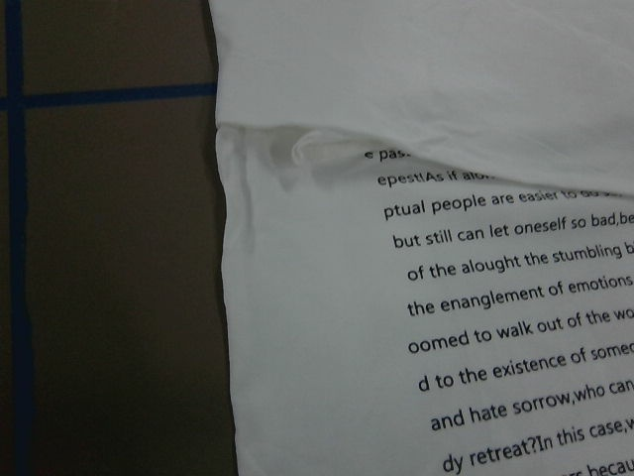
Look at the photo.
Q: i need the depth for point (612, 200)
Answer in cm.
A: 33.1 centimeters.
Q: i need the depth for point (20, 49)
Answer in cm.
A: 29.5 centimeters.
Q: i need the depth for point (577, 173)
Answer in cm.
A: 33.4 centimeters.
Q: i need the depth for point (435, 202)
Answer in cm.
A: 30.7 centimeters.
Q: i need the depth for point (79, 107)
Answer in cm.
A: 28.9 centimeters.
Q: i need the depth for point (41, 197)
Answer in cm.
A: 26.8 centimeters.
